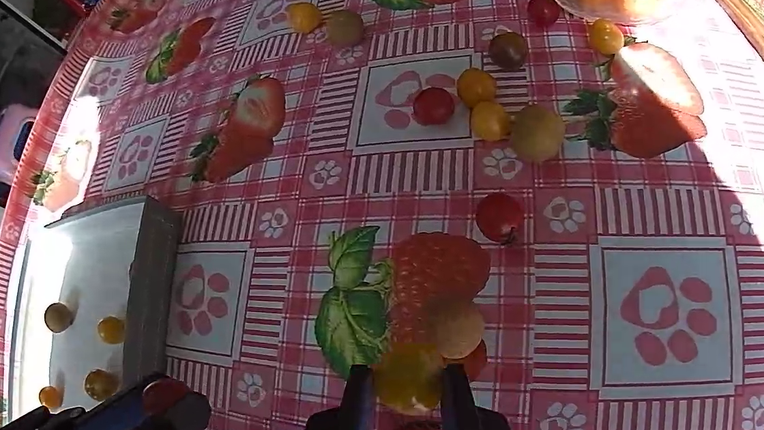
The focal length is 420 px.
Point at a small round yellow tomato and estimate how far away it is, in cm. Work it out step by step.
Pixel: (408, 372)
Edge pixels: (405, 414), (409, 344)
Apparent size = √((409 - 405)² + (414 - 344)²) = 70 px
True size ≈ 2.1 cm
Distance from the camera = focal length · true size / apparent size = 420 · 2.1 / 70 = 12.6 cm
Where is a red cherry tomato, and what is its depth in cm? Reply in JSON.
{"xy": [432, 107], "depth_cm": 20.4}
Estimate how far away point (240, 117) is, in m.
0.265
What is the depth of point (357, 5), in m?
0.267
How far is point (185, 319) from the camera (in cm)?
23.5
